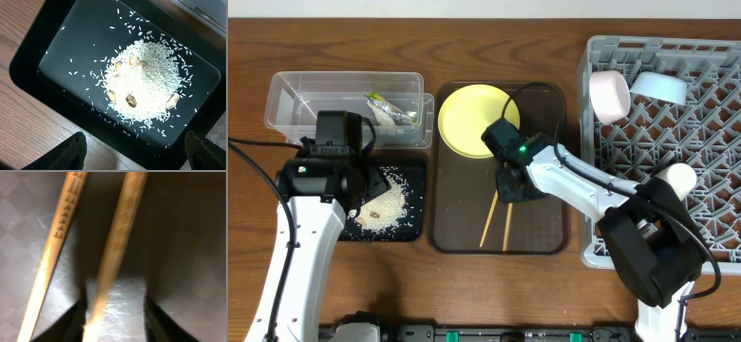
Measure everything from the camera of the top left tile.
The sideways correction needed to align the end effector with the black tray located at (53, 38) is 12.2 cm left.
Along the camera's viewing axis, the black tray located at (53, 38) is 23.1 cm out.
